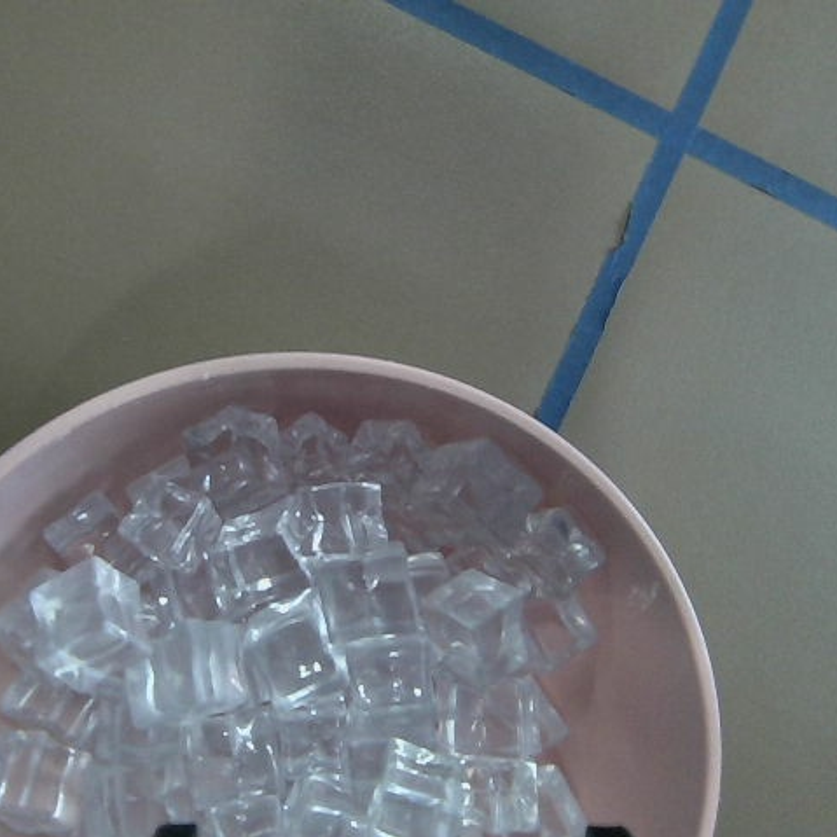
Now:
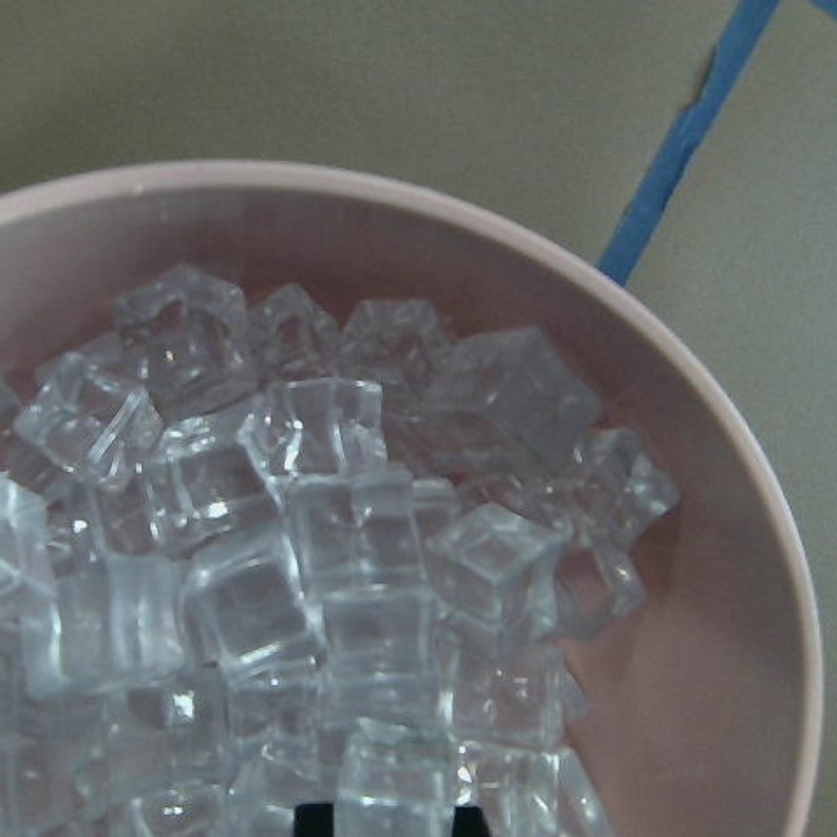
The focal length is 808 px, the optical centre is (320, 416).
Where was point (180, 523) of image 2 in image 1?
[237, 595]
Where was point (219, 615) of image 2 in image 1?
[269, 664]
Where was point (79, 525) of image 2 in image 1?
[162, 600]
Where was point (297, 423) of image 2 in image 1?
[320, 517]
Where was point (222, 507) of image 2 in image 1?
[267, 582]
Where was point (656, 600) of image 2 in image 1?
[605, 640]
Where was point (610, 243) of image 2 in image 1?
[563, 357]
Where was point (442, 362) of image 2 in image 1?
[425, 463]
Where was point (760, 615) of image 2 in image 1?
[670, 644]
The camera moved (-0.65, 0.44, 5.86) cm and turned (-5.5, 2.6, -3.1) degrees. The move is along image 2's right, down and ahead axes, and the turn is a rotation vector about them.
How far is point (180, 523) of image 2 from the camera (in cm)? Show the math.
In image 1: (237, 595)
Lens distortion: small
Corrected for the turn = (237, 595) rotated by (5.5, -2.6, 3.1) degrees = (194, 510)
Disparity in x = 194 − 180 = 14 px
Pixels from centre = 194 − 320 = -126 px
Depth = (focal length × move right − pixels from centre × move ahead) ÷ disparity = (808 × (-0.65) − (-126) × 5.86) ÷ 14 = (-525.2 − (-738.36)) ÷ 14 = 213.16 ÷ 14 = 15.2 cm
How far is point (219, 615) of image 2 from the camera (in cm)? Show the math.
In image 1: (269, 664)
Lens distortion: small
Corrected for the turn = (269, 664) rotated by (5.5, -2.6, 3.1) degrees = (223, 578)
Disparity in y = 578 − 615 = -37 px
Pixels from centre = 578 − 416 = 162 px
Depth = (focal length × move down − pixels from centre × move ahead) ÷ disparity = (808 × 0.44 − 162 × 5.86) ÷ (-37) = (355.52 − 949.32) ÷ (-37) = -593.8 ÷ (-37) = 16.0 cm
